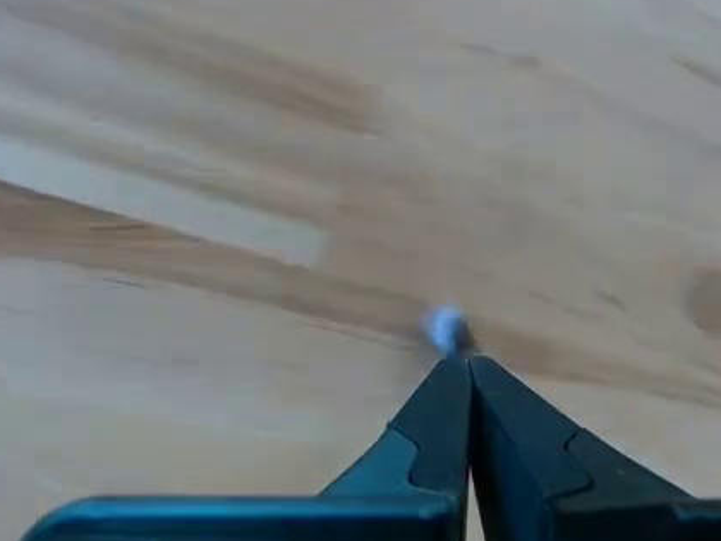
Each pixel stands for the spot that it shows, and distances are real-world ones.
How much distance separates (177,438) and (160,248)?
0.169 feet

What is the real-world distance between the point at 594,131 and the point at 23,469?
163 mm

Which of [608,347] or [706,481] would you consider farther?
[706,481]

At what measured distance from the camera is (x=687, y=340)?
0.15 meters

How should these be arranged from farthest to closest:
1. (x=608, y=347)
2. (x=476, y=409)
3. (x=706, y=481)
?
1. (x=706, y=481)
2. (x=608, y=347)
3. (x=476, y=409)

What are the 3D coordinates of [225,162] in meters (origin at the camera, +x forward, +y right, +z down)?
(0.123, -0.028, -0.023)

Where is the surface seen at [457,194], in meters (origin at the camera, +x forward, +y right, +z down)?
(0.129, 0.023, -0.018)

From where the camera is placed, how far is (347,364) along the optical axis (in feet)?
0.47

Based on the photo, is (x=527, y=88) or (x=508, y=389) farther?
(x=527, y=88)

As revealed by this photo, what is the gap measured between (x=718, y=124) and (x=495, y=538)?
0.367 ft

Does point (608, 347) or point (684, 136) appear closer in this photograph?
point (684, 136)

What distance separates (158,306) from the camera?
13.3 centimetres

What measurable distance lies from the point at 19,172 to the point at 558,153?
11.5 cm

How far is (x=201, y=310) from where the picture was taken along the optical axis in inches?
5.29

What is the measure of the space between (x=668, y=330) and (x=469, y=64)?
0.09 metres

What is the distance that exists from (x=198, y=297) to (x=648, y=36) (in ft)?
0.39

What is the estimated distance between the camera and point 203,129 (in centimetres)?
12.0

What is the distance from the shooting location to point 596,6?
115mm

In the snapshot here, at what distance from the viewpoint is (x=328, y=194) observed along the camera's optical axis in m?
0.13

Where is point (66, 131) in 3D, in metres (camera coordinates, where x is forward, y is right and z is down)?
(0.118, -0.058, -0.028)

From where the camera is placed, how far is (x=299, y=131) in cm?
12.1

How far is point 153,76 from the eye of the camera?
116 millimetres

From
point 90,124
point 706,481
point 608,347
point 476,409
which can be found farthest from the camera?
point 706,481
